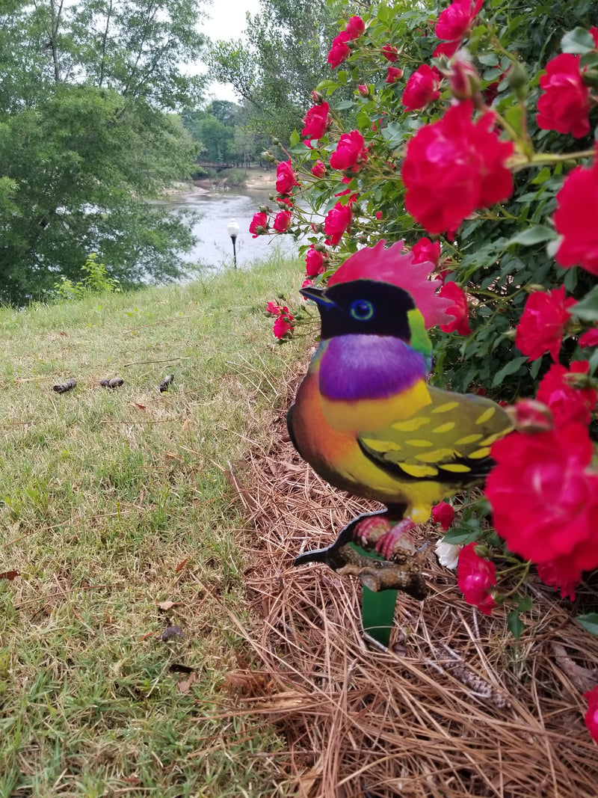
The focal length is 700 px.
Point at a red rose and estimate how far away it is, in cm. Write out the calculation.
Location: (455, 168)
Edge pixels: (421, 224), (490, 111)
Apparent size = sqrt((490 - 421)^2 + (224 - 111)^2) = 132 px
Real size ≈ 6.7 cm
Distance = focal length * real size / apparent size = 700 * 6.7 / 132 = 35.5 cm
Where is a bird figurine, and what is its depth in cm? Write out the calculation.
Location: (386, 419)
Edge pixels: (380, 244), (386, 643)
Apparent size = sqrt((386 - 380)^2 + (643 - 244)^2) = 399 px
Real size ≈ 34.9 cm
Distance = focal length * real size / apparent size = 700 * 34.9 / 399 = 61.2 cm
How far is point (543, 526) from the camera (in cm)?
35.1
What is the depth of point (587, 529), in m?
0.345
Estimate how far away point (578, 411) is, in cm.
40.9
